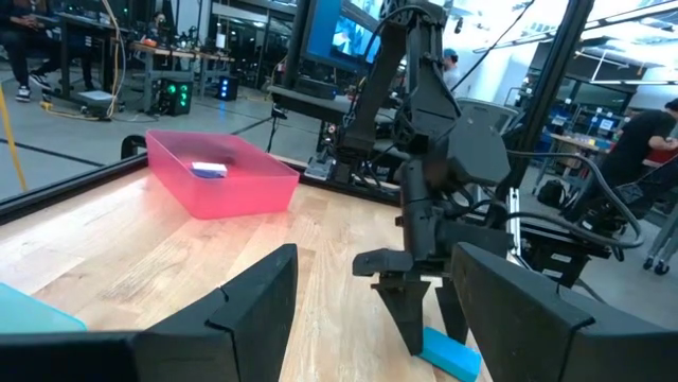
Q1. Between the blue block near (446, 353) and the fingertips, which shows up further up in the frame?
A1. the fingertips

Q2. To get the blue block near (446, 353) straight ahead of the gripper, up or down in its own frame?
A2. down

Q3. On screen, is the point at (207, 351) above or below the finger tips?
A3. below

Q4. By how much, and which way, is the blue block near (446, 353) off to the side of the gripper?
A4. 9.3 centimeters to the right

